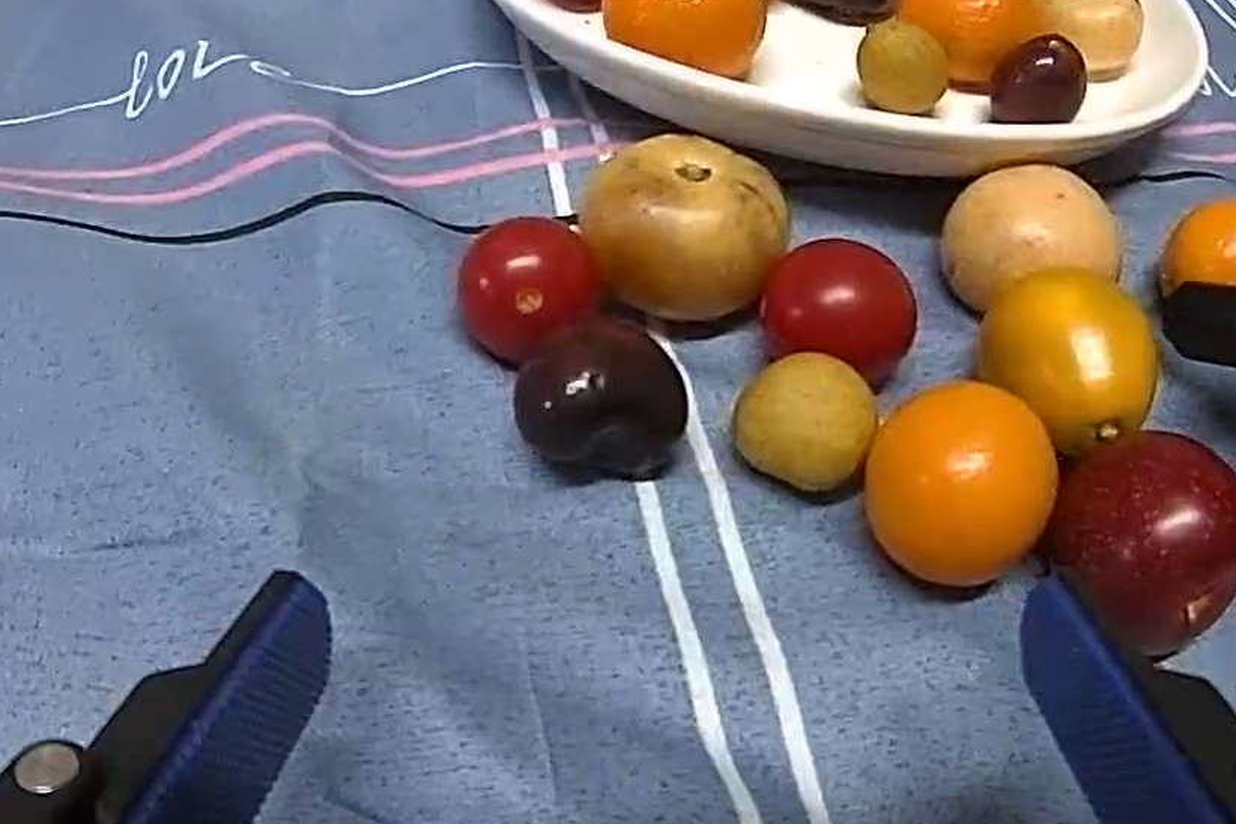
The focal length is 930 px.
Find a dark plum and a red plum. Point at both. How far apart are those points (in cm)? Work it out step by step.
Dark plum: at (599, 399), depth ≈ 16.4 cm
Red plum: at (1152, 533), depth ≈ 13.7 cm
Gap across the image ≈ 9.6 cm
Depth gap = 16.4 - 13.7 = 2.7 cm
Straight-line distance = sqrt(gap across the image^2 + depth gap^2) = sqrt(9.6^2 + 2.7^2) = 10.0 cm
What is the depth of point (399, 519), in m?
0.162
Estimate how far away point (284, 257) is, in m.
0.207
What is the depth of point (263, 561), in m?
0.149
